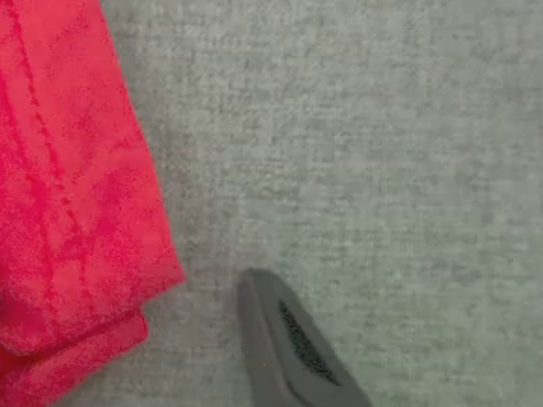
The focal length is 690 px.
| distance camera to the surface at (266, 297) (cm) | 9.8 |
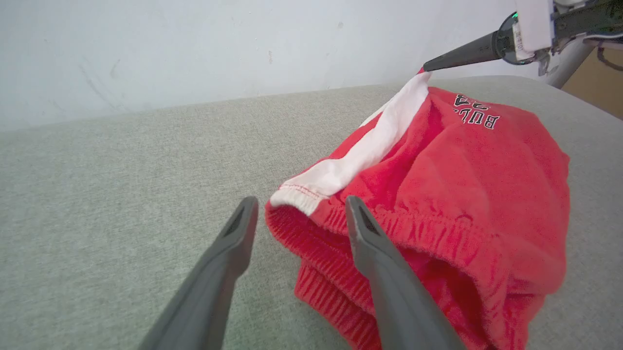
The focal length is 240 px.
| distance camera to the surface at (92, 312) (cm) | 10.3 |
